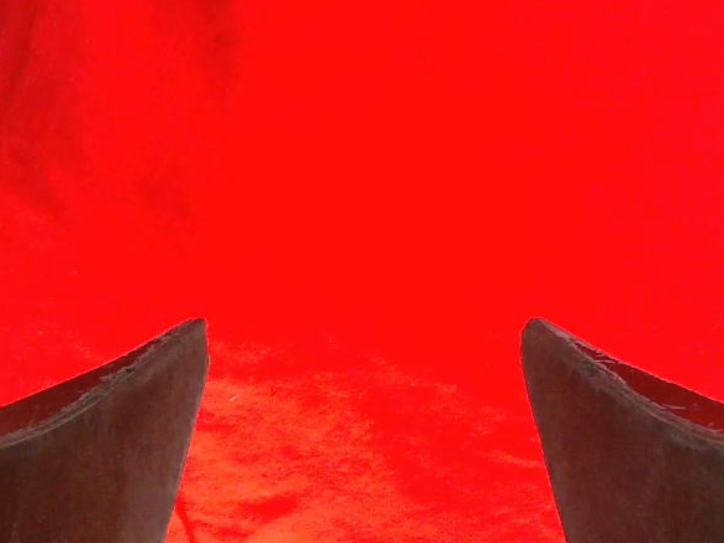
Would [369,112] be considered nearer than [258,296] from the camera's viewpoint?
Yes

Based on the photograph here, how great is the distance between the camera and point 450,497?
0.201 metres

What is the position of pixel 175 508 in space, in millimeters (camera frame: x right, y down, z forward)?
(-69, 88, 200)

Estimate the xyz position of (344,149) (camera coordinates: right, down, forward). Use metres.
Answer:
(-0.005, -0.034, 0.150)

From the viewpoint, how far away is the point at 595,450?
0.101 meters

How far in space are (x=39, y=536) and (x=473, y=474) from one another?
154 millimetres

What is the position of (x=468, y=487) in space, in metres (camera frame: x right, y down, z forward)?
(0.040, 0.081, 0.199)

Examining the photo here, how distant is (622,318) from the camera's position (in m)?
0.175

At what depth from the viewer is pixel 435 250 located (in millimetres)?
163

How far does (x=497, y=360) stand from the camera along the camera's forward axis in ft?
0.588

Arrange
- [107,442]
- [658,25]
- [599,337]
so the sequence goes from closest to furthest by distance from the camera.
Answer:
1. [107,442]
2. [658,25]
3. [599,337]

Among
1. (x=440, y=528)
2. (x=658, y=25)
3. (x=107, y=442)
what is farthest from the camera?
(x=440, y=528)

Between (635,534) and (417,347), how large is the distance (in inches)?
3.73

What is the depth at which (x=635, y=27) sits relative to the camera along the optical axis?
14.0 cm

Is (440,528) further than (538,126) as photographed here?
Yes

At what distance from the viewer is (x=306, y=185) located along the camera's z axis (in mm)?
154

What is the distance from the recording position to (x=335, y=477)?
7.76 inches

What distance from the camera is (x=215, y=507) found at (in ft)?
0.658

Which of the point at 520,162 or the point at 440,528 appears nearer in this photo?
the point at 520,162

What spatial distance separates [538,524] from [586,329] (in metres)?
0.087

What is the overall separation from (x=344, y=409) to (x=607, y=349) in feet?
0.301

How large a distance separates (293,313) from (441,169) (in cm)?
6.4
